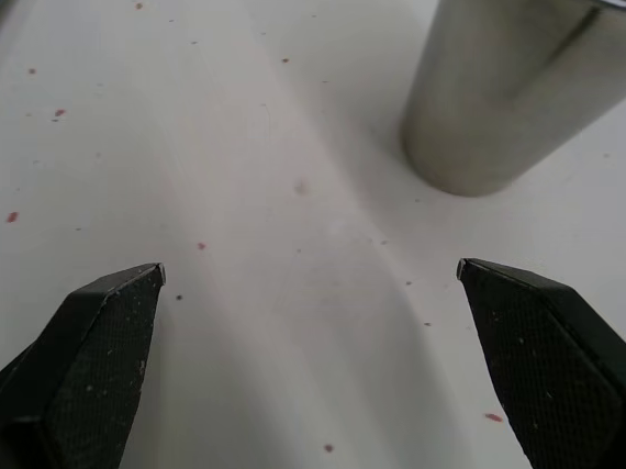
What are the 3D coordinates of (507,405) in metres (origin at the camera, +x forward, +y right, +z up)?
(0.083, 0.037, -0.033)

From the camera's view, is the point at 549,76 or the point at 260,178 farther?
the point at 260,178

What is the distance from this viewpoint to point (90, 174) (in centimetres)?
14.2

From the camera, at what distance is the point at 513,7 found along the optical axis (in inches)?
3.57

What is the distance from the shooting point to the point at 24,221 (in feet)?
0.434

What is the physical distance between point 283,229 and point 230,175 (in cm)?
2.7

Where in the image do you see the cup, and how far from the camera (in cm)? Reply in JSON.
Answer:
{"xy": [509, 96], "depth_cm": 10.8}

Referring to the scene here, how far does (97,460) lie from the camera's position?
0.064m

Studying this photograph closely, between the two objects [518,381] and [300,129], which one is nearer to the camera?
[518,381]

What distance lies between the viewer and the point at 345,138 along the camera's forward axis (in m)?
0.158

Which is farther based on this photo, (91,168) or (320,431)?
(91,168)

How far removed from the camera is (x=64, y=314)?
2.64 inches

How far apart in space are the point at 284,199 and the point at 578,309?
0.094 metres

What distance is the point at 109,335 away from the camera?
0.071 metres

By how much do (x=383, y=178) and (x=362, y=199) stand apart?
1.2cm

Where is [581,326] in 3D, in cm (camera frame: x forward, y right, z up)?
(6.8, 4.1, -1.4)

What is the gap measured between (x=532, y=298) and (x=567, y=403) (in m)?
0.018

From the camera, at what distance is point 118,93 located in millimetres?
157
